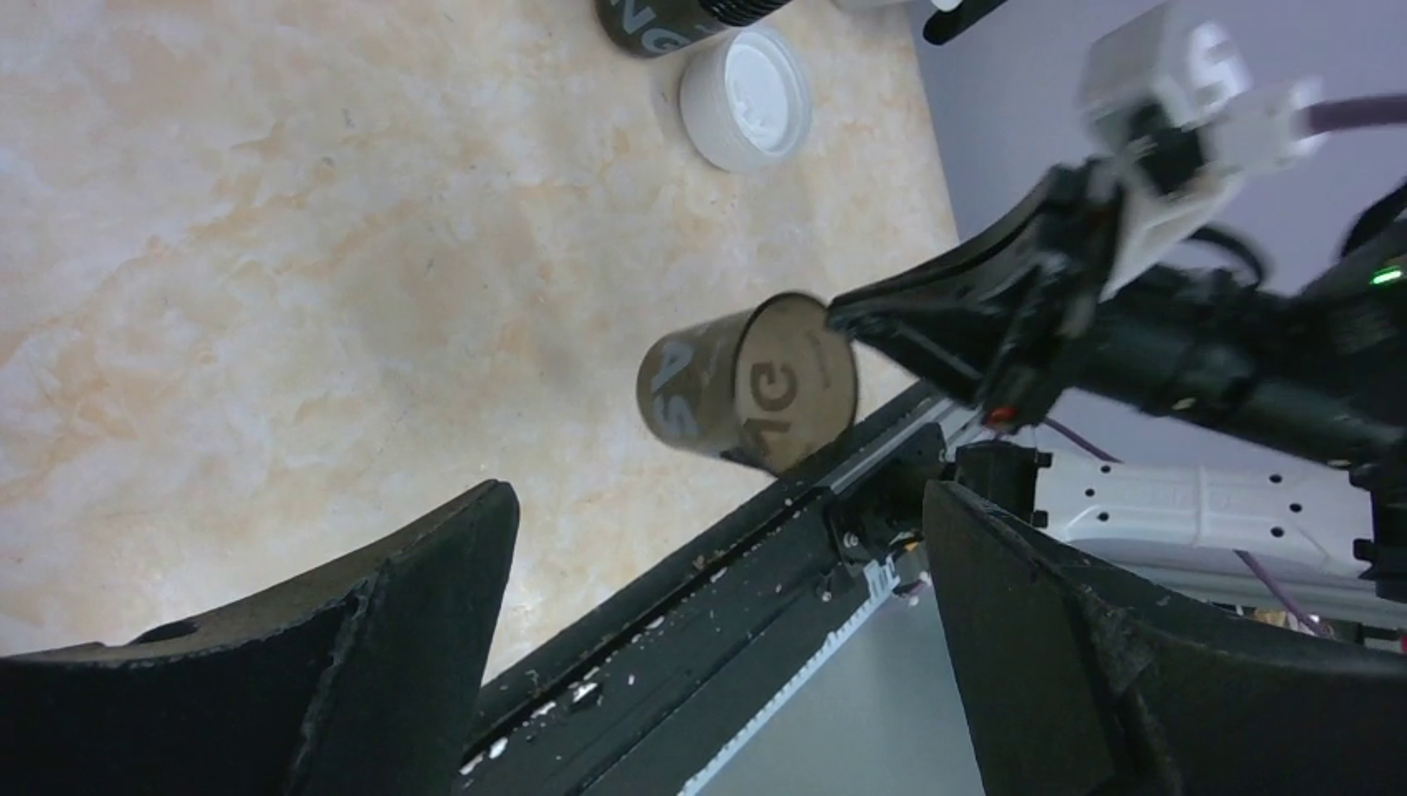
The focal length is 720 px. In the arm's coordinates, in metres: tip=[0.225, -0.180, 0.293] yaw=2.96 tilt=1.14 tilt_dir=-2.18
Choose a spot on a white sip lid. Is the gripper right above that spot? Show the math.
White sip lid: at (745, 95)
Where the gripper would land: (337, 482)
Offset right in the picture ≈ 0.239 m
Offset up in the picture ≈ 0.275 m
Picture right, in the arm's axes = (cos(yaw), sin(yaw)) = (cos(2.96), sin(2.96)) = (-0.984, 0.181)
Picture up, in the arm's axes = (-sin(yaw), cos(yaw)) = (-0.181, -0.984)
Move = offset right · picture right + offset up · picture up = 0.239 · (-0.984, 0.181) + 0.275 · (-0.181, -0.984) = (-0.285, -0.227) m
Goal = tip + move = (0.225, -0.180) + (-0.285, -0.227) = (-0.060, -0.407) m
Distance to move = √((-0.285)² + (-0.227)²) = 0.364 m
Lined up (within 0.02 m)? 0.364 ≥ 0.02, so no
